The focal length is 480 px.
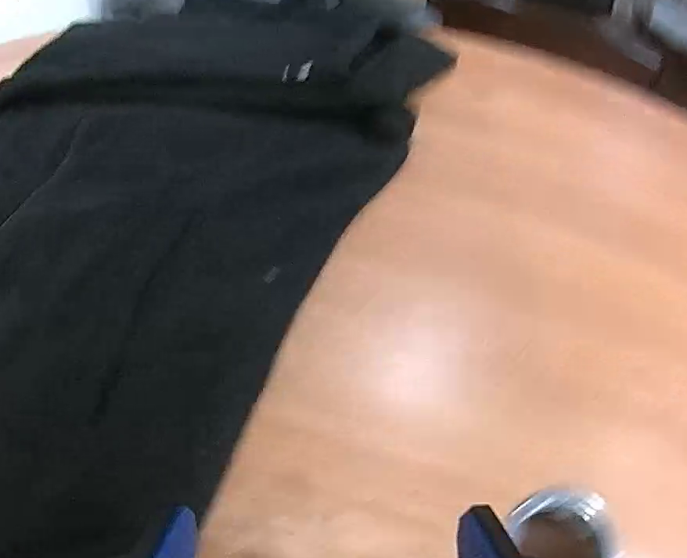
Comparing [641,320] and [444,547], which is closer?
[444,547]

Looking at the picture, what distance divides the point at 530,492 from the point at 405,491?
6.4 centimetres

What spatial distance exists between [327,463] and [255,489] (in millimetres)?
37

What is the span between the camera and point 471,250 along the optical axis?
0.983ft

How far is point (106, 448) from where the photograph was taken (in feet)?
0.682

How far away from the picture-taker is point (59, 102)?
0.390 m

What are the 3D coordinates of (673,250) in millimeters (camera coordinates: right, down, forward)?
(255, -36, 314)

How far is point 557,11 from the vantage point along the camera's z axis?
125.9cm

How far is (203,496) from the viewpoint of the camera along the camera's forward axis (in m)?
0.203

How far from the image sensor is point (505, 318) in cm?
26.9

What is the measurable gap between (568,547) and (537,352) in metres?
0.109

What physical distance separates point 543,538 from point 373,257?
0.606ft

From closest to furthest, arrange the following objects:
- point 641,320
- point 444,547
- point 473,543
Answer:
1. point 473,543
2. point 444,547
3. point 641,320

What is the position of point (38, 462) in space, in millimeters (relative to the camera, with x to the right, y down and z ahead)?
(-158, 86, 199)

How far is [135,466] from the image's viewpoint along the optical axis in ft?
0.673

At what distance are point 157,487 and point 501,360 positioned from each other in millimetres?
191

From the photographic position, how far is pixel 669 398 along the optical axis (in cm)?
23.9

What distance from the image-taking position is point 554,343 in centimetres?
26.0

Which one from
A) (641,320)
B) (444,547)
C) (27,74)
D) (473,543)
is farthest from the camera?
(27,74)

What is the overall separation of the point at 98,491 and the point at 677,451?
31.8 cm

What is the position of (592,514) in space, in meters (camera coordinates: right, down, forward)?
(0.127, 0.111, 0.197)

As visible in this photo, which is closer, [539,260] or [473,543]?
[473,543]
